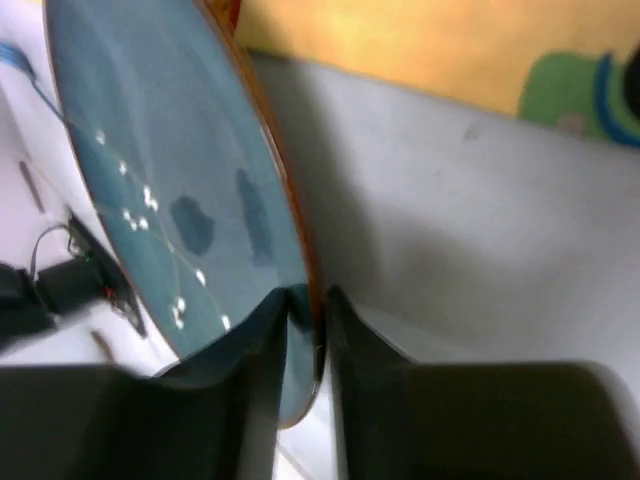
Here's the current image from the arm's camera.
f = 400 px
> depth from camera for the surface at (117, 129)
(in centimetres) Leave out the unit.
22.0
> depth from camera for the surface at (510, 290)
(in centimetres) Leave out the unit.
9.4
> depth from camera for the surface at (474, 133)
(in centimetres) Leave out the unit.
8.5
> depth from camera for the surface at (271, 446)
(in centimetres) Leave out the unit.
8.9
